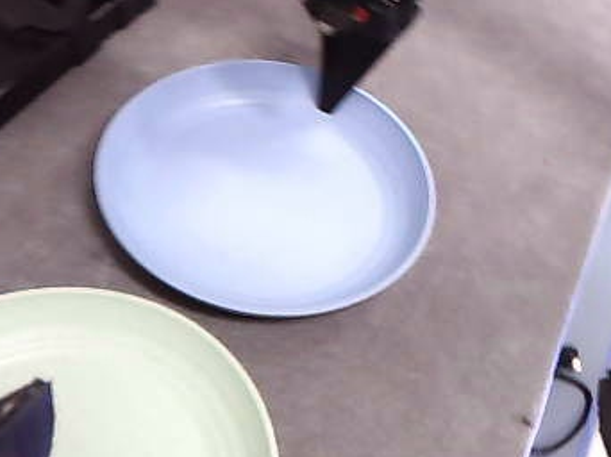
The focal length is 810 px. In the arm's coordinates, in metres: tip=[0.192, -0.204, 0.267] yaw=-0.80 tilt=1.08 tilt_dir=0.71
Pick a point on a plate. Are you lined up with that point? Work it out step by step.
Plate: pixel (268, 206)
Going straight down, the gripper lands: below the picture
Gap right in the picture ≈ -0.007 m
Gap up in the picture ≈ 0.271 m
Picture right, in the arm's axes = (cos(yaw), sin(yaw)) = (cos(-0.80), sin(-0.80)) = (0.697, -0.717)
Picture up, in the arm's axes = (-sin(yaw), cos(yaw)) = (0.717, 0.697)
Move = gap right × picture right + gap up × picture up = -0.007 × (0.697, -0.717) + 0.271 × (0.717, 0.697) = (0.189, 0.194) m
Goal = tip + move = (0.192, -0.204) + (0.189, 0.194) = (0.381, -0.010) m
Length of the move = √(0.189² + 0.194²) = 0.271 m
Lined up (within 0.02 m)? 0.271 ≥ 0.02, so no
